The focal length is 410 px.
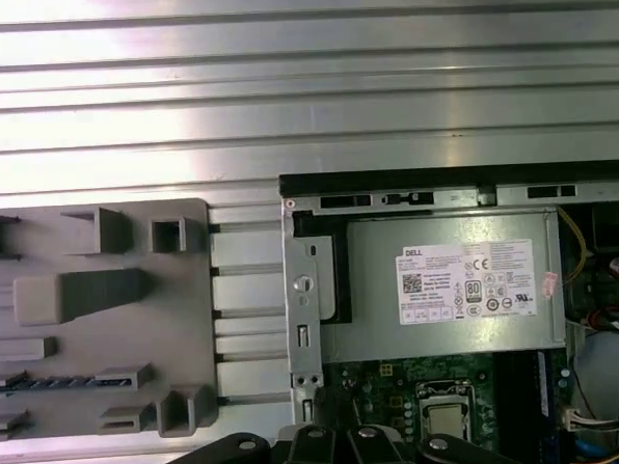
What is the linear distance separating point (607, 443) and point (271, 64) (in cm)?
44.2

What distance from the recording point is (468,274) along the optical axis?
0.745ft

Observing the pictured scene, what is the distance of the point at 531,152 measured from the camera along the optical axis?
392 mm

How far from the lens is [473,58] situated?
1.300 ft

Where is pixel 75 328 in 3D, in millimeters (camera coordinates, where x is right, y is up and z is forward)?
(-211, -87, 365)

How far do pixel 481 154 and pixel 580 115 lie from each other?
4.09 inches

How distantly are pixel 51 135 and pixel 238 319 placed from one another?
0.244m

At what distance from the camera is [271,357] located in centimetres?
37.7

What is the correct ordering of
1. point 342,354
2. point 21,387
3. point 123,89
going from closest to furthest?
point 342,354
point 21,387
point 123,89

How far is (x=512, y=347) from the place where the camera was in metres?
0.225

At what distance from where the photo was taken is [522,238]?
22.9cm

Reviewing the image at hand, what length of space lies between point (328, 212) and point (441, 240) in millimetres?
65

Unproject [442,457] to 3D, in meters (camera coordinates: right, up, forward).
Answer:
(0.033, -0.056, 0.100)

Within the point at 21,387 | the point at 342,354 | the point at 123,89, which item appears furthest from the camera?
the point at 123,89

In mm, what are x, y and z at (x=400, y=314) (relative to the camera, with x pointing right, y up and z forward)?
(50, -45, 225)

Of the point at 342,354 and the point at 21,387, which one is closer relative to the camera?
the point at 342,354

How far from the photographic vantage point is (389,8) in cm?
39.6

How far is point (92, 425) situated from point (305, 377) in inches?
10.44

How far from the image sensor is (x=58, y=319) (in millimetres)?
231

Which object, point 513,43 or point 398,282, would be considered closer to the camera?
point 398,282

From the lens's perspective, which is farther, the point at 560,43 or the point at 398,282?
the point at 560,43

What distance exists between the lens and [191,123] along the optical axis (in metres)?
0.385

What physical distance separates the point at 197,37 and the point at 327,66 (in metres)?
0.125
